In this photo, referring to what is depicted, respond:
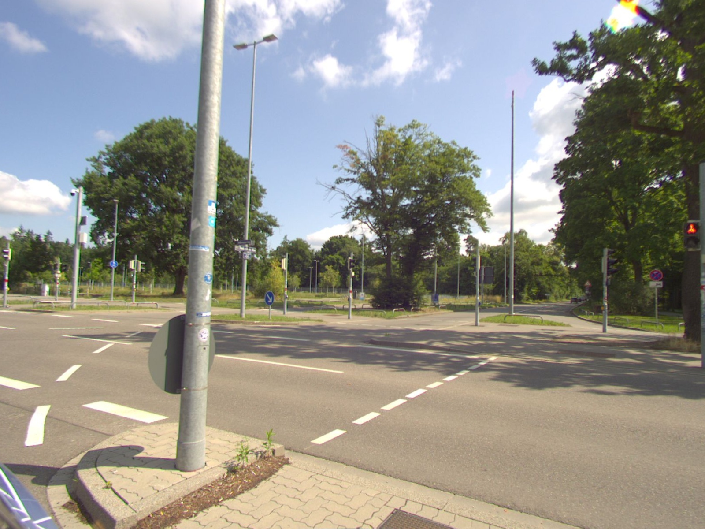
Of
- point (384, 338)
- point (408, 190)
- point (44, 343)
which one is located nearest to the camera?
point (44, 343)

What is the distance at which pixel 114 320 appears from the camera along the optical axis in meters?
18.3

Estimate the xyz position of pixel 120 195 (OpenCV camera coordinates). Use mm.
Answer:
(-22651, -6502, 43080)

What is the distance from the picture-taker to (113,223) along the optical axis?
47.5 m

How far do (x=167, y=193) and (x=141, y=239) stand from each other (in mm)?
5538

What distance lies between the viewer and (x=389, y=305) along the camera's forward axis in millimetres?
30881

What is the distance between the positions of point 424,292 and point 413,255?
2.89 metres

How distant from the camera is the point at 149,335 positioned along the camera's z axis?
1308cm

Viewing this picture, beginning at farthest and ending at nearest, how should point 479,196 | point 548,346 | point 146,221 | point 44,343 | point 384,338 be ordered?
1. point 146,221
2. point 479,196
3. point 384,338
4. point 548,346
5. point 44,343

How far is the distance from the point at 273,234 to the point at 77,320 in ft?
128

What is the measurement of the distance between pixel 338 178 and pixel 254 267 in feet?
70.6

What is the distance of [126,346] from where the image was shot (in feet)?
34.9

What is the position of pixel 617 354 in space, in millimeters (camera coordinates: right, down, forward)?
(6517, 2141, 10758)

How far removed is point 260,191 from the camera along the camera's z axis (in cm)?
5119

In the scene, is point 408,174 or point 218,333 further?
point 408,174

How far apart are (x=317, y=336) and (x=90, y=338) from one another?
6368 millimetres

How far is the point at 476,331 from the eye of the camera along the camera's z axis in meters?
17.2

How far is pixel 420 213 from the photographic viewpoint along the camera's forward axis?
99.1 feet

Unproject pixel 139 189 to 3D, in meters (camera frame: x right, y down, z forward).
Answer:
(-21.08, -7.22, 43.72)

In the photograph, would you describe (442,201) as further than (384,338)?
Yes

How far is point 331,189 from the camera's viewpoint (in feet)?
120

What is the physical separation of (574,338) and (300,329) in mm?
9730

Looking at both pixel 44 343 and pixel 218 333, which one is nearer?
pixel 44 343
